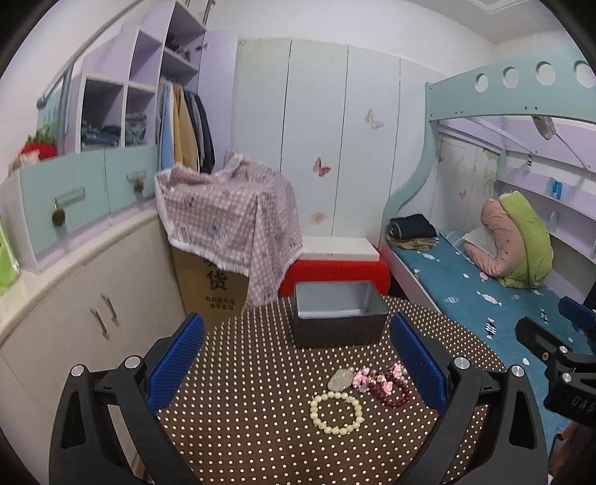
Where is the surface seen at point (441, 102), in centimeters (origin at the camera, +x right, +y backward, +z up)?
(96.9, -111.0, 100.8)

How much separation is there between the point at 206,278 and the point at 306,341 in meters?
0.80

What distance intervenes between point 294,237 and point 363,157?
2.454 ft

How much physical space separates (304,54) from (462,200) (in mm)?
1703

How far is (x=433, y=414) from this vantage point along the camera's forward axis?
0.22 metres

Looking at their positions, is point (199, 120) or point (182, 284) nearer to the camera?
point (182, 284)

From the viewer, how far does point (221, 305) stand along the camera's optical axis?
3.502 feet

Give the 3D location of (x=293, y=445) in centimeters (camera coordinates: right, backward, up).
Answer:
(-0.7, -19.6, -22.6)

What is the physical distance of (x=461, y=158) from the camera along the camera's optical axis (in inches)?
56.76

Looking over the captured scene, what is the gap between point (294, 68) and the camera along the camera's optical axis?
122.3 centimetres

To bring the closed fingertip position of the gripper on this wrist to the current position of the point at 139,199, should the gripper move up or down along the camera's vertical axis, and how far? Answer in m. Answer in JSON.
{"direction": "up", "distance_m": 0.255}

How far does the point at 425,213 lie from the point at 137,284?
6.319 ft

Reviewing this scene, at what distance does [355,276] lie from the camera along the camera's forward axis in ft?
4.77

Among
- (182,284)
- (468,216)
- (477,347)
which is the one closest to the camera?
(477,347)

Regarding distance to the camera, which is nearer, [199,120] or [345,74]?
[199,120]

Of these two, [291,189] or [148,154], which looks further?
[291,189]

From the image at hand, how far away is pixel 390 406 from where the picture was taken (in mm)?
242

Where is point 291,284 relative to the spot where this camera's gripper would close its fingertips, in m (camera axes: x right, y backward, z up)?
(-0.047, -1.320, -0.179)

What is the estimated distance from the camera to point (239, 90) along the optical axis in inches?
50.08

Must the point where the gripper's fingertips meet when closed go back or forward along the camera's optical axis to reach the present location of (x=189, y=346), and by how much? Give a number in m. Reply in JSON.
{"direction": "back", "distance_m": 0.041}

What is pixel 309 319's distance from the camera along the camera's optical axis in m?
0.32

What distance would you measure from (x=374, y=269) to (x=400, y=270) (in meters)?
0.17

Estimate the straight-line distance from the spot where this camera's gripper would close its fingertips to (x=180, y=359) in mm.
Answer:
72

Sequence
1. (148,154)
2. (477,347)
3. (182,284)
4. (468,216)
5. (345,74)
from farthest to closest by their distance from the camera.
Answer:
(468,216)
(345,74)
(182,284)
(148,154)
(477,347)

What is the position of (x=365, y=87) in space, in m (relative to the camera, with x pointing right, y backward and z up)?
(0.467, -1.278, 1.137)

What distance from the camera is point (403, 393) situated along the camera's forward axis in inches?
10.22

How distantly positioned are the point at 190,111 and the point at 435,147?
1.69 m
